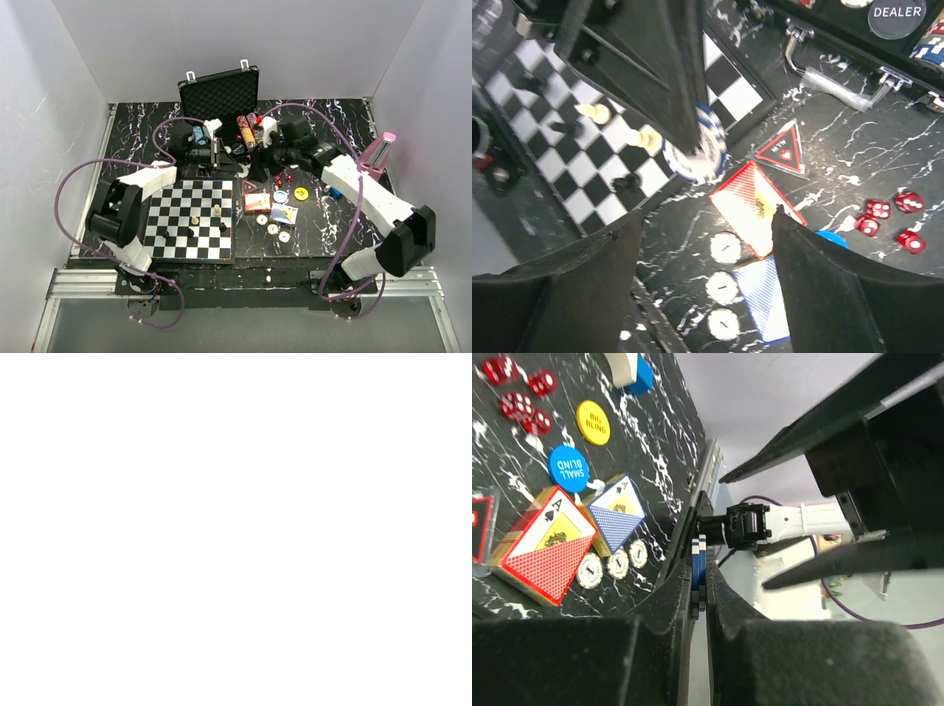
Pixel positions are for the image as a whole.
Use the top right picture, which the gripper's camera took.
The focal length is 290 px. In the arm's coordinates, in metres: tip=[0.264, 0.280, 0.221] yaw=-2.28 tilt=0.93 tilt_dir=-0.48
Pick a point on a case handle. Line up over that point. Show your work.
Case handle: pixel (835, 88)
Where the gripper would land: (754, 203)
Offset right in the picture ≈ 0.085 m
Offset up in the picture ≈ 0.123 m
Picture right, in the arm's axes = (cos(yaw), sin(yaw)) = (cos(-2.28), sin(-2.28)) = (-0.651, -0.759)
Picture up, in the arm's axes = (-sin(yaw), cos(yaw)) = (0.759, -0.651)
Move = offset right × picture right + offset up × picture up = 0.085 × (-0.651, -0.759) + 0.123 × (0.759, -0.651) = (0.038, -0.145) m
Target = tip + move = (0.264, 0.280) + (0.038, -0.145) = (0.302, 0.135) m
Length of the move = √(0.038² + (-0.145)²) = 0.150 m
Lined up to begin with (within 0.02 m)? 0.150 ≥ 0.02, so no
